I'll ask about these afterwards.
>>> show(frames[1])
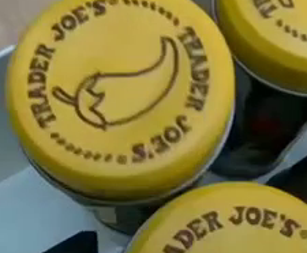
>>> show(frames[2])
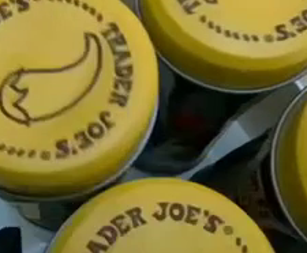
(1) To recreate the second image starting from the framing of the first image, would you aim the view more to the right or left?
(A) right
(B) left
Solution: (A)
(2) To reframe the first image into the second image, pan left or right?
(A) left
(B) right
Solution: (B)
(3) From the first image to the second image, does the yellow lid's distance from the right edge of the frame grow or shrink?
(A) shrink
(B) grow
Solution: (B)
